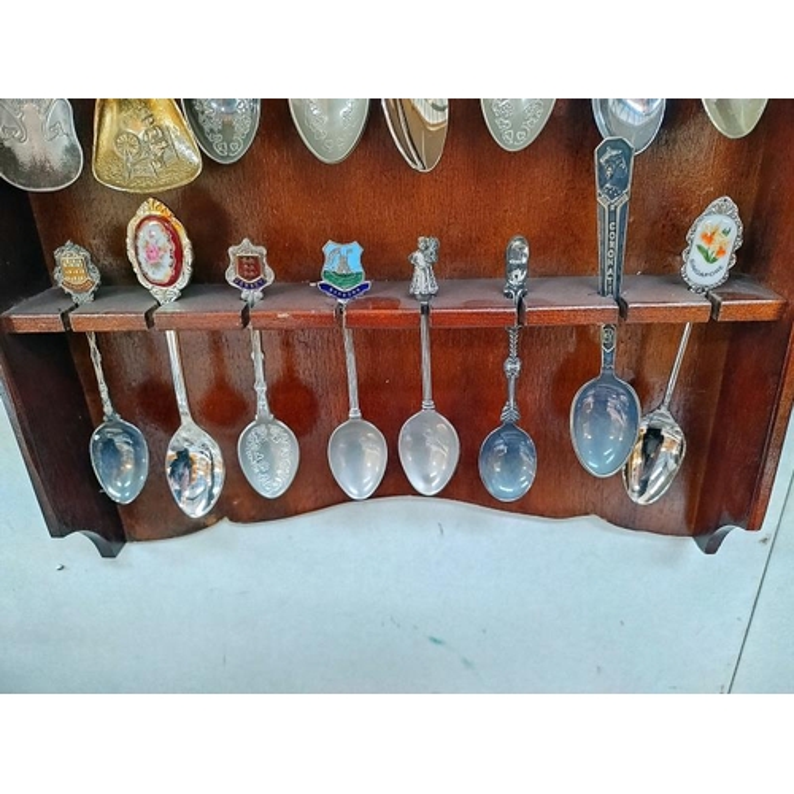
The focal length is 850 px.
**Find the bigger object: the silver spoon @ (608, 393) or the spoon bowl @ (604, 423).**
silver spoon

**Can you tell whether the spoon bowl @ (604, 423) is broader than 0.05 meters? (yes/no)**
no

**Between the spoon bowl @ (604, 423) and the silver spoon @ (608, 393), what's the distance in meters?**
0.014

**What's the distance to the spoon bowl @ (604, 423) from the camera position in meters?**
0.383

